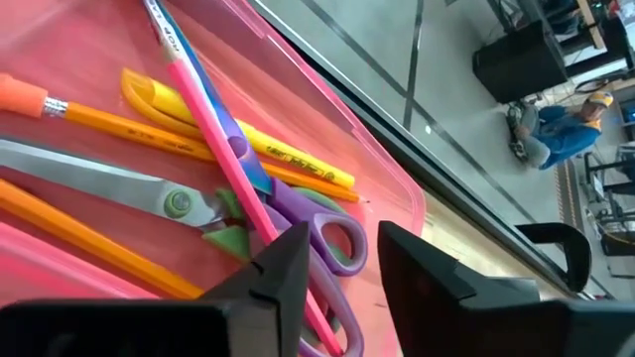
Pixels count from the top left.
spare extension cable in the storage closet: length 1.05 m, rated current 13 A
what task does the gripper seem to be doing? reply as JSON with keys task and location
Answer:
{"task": "picking up an item of stationery", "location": "pink container"}
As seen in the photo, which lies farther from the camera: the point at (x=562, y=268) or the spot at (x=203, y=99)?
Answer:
the point at (x=562, y=268)
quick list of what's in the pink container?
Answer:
scissors, pencils, a yellow highlighter-like pen, a long pink stick
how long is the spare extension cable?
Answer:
The spare extension cable is 1.05 m long.
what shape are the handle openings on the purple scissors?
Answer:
rounded oval loops
